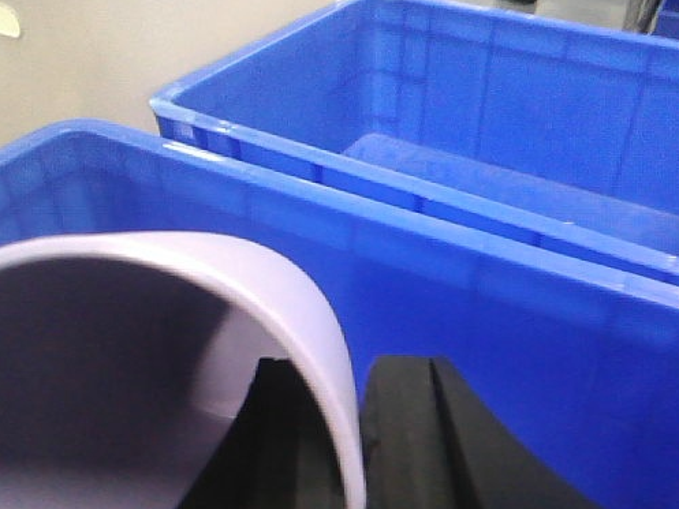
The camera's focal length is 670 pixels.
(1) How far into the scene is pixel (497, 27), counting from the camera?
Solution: Approximately 60.9 cm.
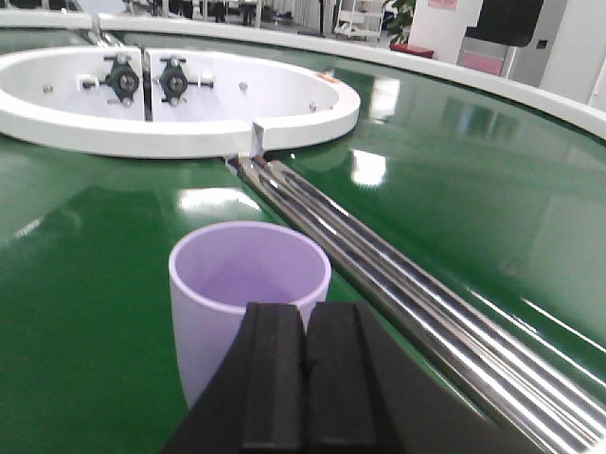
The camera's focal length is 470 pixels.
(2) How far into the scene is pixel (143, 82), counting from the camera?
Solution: Approximately 103.6 cm.
